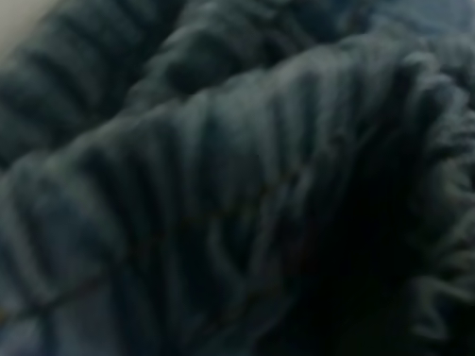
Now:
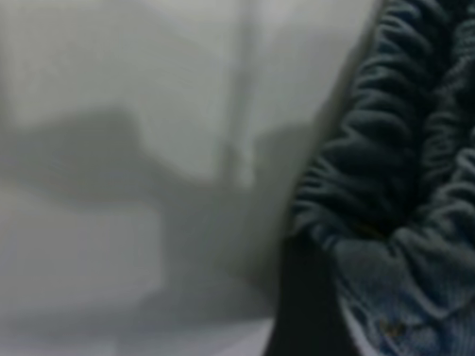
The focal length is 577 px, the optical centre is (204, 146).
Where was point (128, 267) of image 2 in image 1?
out of view
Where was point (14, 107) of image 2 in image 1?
out of view
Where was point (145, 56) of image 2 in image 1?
out of view
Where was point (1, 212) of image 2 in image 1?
out of view
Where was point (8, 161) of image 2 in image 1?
out of view
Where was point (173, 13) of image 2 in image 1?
out of view
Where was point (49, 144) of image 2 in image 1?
out of view
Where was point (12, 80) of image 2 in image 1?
out of view
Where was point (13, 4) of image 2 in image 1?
out of view
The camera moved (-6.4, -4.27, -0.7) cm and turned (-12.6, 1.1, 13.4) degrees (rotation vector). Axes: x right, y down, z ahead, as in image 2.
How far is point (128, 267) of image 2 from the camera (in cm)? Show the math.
Same point in image 1: out of view, so can't triangulate
Depth by eye ≈ 11.1 cm
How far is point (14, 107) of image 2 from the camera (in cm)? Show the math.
Same point in image 1: out of view, so can't triangulate
Depth by eye ≈ 9.7 cm
